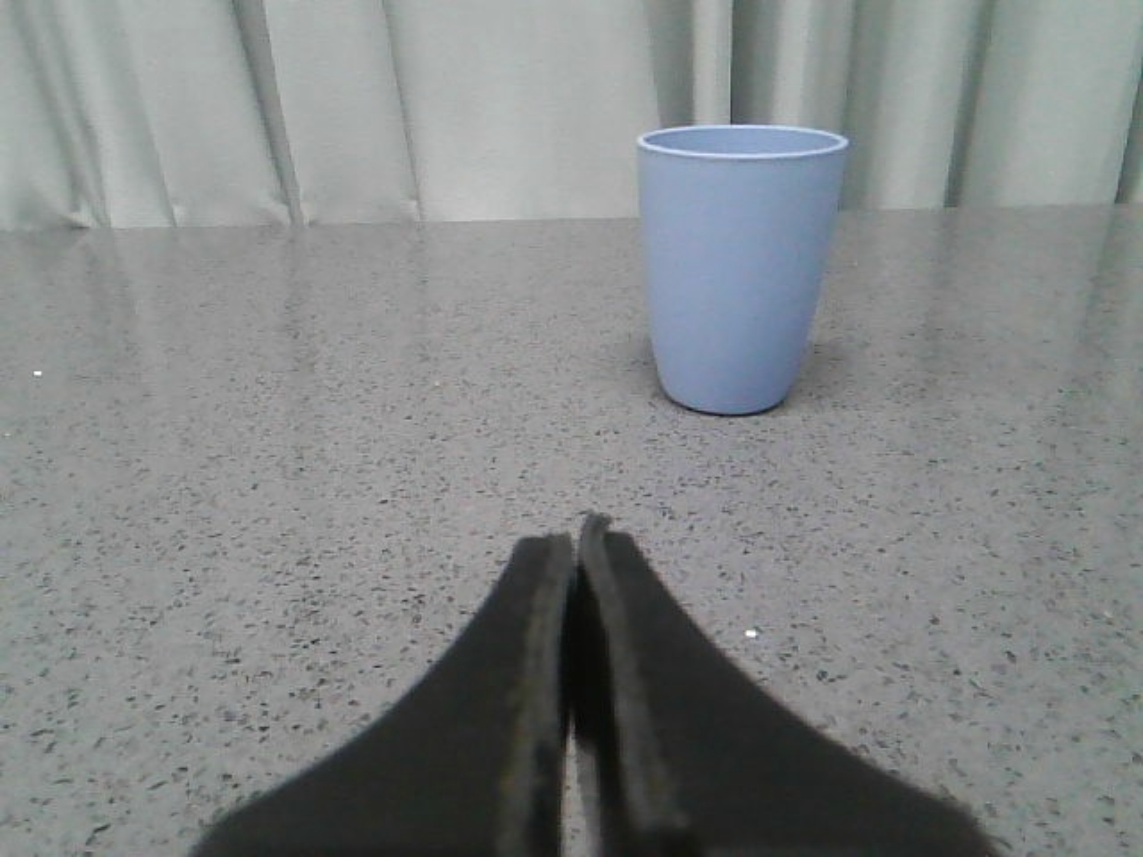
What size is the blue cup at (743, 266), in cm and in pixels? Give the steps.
Physical span ≈ 12.1 cm
Edges: (743, 125), (743, 415)
Apparent span = 415 - 125 = 290 px
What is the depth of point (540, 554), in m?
0.112
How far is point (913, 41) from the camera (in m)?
0.639
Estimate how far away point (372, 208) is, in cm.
64.5
